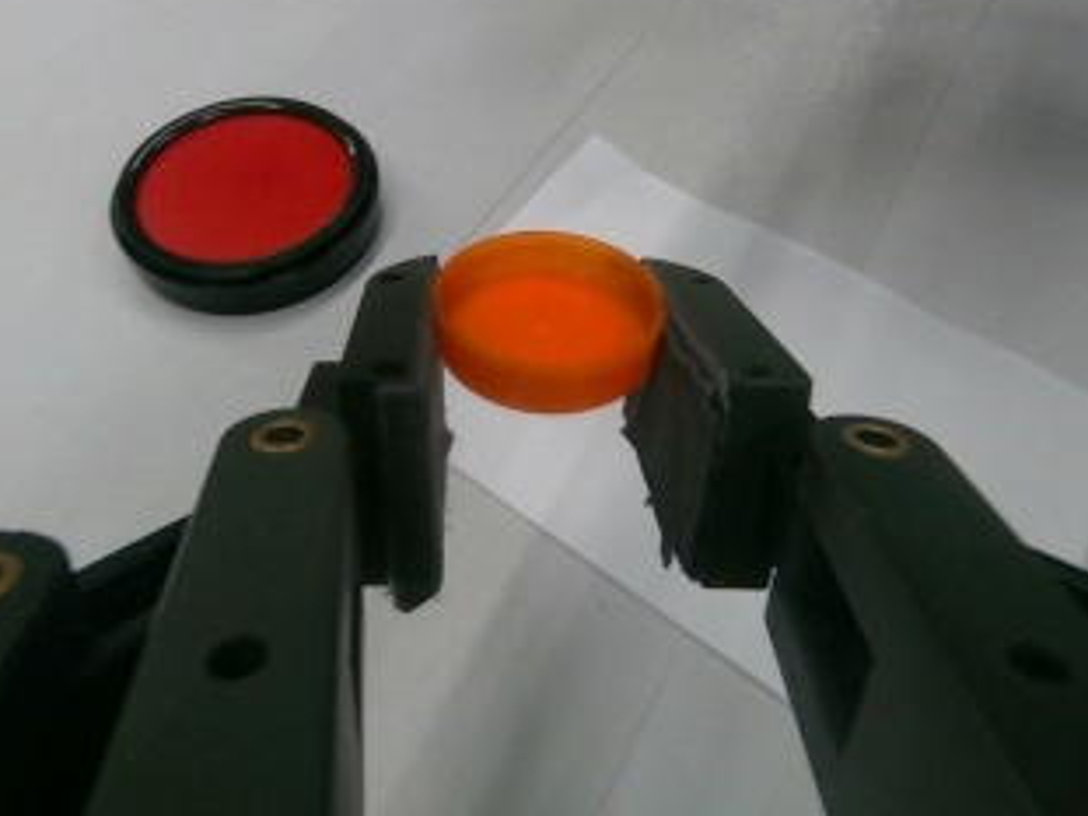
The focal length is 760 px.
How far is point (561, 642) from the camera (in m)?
0.146
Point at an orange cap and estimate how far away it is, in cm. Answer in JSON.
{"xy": [550, 313], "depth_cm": 8.6}
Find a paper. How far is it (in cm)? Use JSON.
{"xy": [900, 369], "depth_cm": 18.0}
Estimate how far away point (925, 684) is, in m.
0.052
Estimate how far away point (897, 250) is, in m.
0.200
